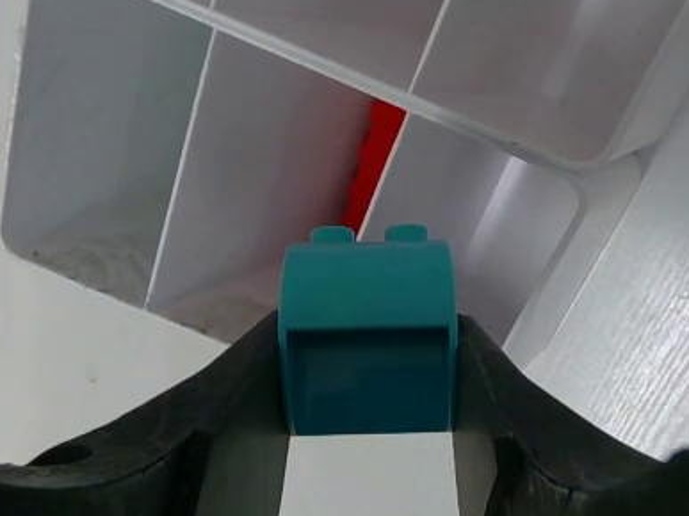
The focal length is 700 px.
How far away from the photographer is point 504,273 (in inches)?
10.56

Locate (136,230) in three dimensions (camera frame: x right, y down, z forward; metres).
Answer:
(-0.074, -0.010, 0.257)

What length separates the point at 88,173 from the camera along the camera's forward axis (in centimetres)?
23.8

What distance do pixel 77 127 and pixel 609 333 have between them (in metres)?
0.196

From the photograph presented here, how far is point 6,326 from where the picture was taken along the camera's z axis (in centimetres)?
51.1

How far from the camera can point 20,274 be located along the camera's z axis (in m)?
0.486

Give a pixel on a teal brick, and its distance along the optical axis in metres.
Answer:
(367, 335), 0.127 metres

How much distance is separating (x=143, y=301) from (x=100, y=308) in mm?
229

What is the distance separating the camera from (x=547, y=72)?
237 millimetres

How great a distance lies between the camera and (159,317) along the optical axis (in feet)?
0.736

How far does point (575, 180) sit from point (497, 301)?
0.105 m

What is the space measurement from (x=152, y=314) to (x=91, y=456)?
15.1cm

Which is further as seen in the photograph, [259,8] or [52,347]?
[52,347]

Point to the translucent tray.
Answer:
(599, 152)

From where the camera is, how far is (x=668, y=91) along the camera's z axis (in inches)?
7.68

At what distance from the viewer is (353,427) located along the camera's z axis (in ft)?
0.437

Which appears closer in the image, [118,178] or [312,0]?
[312,0]

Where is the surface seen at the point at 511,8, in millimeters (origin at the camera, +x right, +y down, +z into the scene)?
(47, -70, 189)

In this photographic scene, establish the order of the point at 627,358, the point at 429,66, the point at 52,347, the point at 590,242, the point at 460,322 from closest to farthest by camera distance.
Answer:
the point at 460,322 → the point at 429,66 → the point at 590,242 → the point at 627,358 → the point at 52,347
